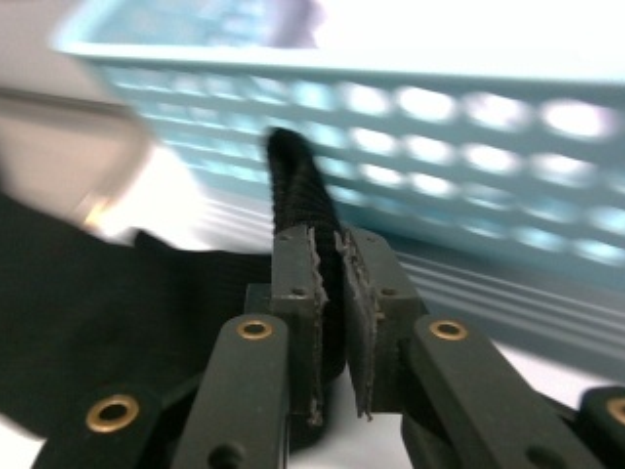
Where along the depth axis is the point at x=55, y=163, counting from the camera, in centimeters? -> 24.3 centimeters
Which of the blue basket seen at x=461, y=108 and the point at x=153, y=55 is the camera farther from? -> the point at x=153, y=55
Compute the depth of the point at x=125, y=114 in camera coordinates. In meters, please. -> 0.247 meters
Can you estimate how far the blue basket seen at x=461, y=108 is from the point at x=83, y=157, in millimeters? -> 221 millimeters
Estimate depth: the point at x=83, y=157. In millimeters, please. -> 238 millimeters
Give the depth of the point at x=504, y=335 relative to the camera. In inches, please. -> 5.2 inches
